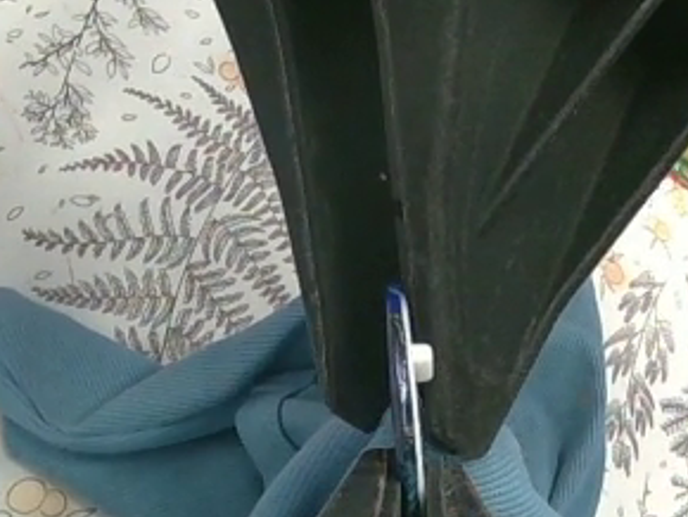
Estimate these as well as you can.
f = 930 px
<question>What's the distance to the surface at (674, 60) from the camera position, in centimeters?</question>
<answer>approximately 15.3 centimetres</answer>
<question>What's the distance to the surface at (145, 501) from the camera position, in centimeters?</question>
<answer>approximately 26.9 centimetres</answer>
<question>What's the distance to the surface at (532, 39) from the camera position, in centimeters?</question>
<answer>approximately 14.1 centimetres</answer>
<question>What's the distance to the surface at (518, 278) from the camera position, in centimeters?</question>
<answer>approximately 14.4 centimetres</answer>
